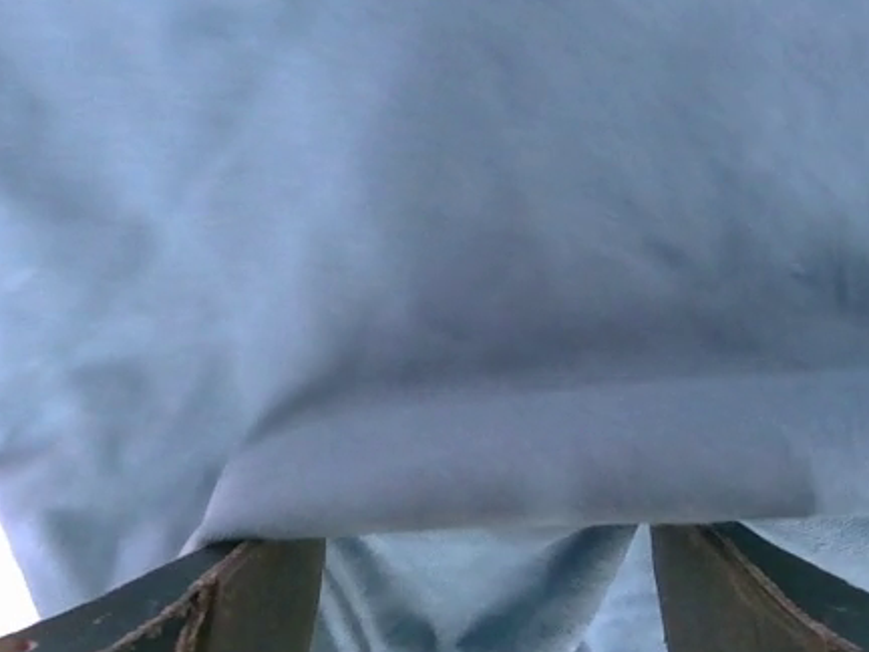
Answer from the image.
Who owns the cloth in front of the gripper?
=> Can't tell from the photo
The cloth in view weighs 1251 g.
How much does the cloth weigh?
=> 1251 g
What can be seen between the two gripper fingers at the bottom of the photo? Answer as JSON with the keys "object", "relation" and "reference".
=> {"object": "cloth", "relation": "between", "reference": "gripper fingers"}
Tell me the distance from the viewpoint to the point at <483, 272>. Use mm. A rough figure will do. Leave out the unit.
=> 136
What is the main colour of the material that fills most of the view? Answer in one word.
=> Blue
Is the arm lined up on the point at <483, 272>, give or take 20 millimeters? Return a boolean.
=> False
